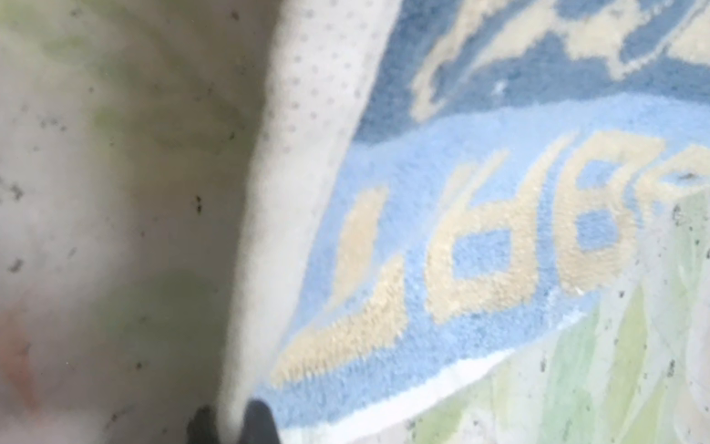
<question>Is the distance from the camera to the spot at pixel (688, 201) greater than the distance to the spot at pixel (548, 274)?
A. No
B. Yes</question>
<answer>B.</answer>
<question>Quick one: the spot at pixel (445, 274) or the spot at pixel (205, 173), which is farther out from the camera?
A. the spot at pixel (205, 173)
B. the spot at pixel (445, 274)</question>
<answer>B.</answer>
<question>Which has the larger distance to the camera, the spot at pixel (682, 307) or the spot at pixel (593, 328)?
A. the spot at pixel (593, 328)
B. the spot at pixel (682, 307)</question>
<answer>B.</answer>
<question>I'd like the distance from the camera to the spot at pixel (114, 198).
A. 4.6 cm
B. 16.1 cm
C. 29.9 cm
D. 8.6 cm</question>
<answer>D.</answer>
<question>How far is it from the spot at pixel (548, 274) over to the spot at pixel (688, 201)?
A. 8.9 cm
B. 6.0 cm</question>
<answer>A.</answer>
<question>For the log: distance between the spot at pixel (445, 274) and the spot at pixel (593, 328)?
A. 7.9 cm
B. 13.3 cm</question>
<answer>A.</answer>
